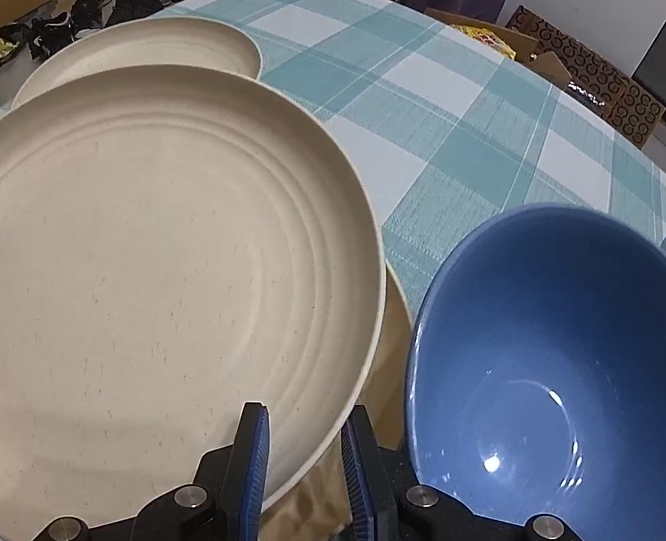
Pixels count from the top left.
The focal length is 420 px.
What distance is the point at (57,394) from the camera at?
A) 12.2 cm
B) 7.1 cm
A)
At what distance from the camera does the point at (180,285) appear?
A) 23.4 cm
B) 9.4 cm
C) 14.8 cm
C)
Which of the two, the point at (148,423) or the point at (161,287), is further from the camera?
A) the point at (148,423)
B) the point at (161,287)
B)
